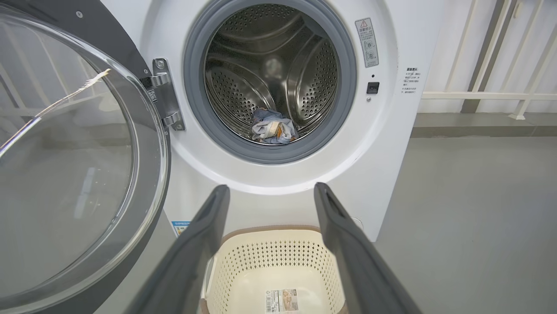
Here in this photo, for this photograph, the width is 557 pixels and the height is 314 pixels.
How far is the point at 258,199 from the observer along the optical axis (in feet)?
1.652

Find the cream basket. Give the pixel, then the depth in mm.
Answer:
(274, 270), 545 mm

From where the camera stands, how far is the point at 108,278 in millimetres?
286

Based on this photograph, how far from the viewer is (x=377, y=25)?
0.335 metres

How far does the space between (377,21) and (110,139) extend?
1.405 feet

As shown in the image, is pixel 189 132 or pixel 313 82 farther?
pixel 313 82

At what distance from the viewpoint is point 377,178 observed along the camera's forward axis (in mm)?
471

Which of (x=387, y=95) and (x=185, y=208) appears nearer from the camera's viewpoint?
(x=387, y=95)

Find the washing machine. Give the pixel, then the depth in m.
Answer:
(391, 143), 0.428 m

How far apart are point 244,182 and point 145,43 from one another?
12.82 inches

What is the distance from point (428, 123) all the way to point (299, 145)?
1.133 meters

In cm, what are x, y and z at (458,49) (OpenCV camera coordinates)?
(98.1, -55.6, 109.0)

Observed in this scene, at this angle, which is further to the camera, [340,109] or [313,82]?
[313,82]

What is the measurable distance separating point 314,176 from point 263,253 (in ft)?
0.782

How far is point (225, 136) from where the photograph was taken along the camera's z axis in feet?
1.452

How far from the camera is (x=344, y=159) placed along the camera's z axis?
1.524 feet

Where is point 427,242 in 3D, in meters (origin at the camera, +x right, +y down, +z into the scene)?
(0.435, 0.258, 0.599)

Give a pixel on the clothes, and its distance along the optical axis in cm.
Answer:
(272, 127), 51.6 cm

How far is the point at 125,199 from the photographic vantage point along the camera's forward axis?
30.0 cm

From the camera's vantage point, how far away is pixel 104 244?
0.863 feet
